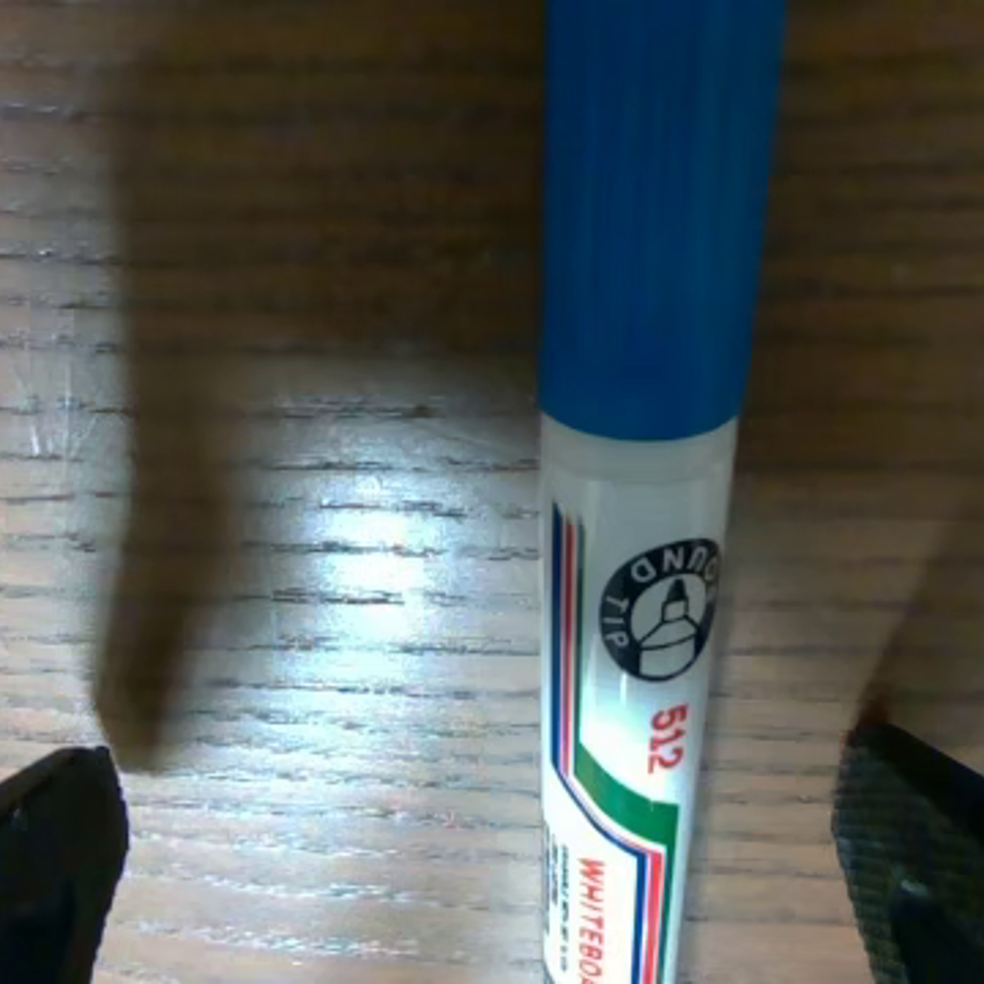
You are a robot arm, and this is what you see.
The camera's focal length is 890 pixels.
**Compute the x-y correction (end-effector frame, no approach) needed to point the gripper at the blue-capped marker near 662,64.**
0.4 inches to the right; 2.8 inches up

